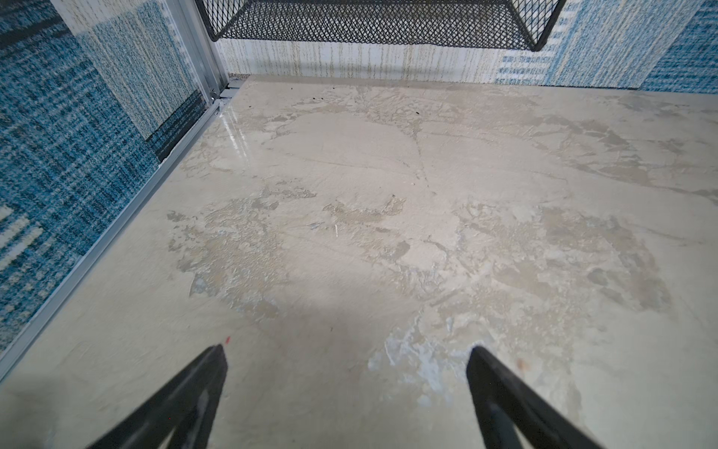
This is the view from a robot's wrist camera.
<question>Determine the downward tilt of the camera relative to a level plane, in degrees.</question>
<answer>About 53°.</answer>
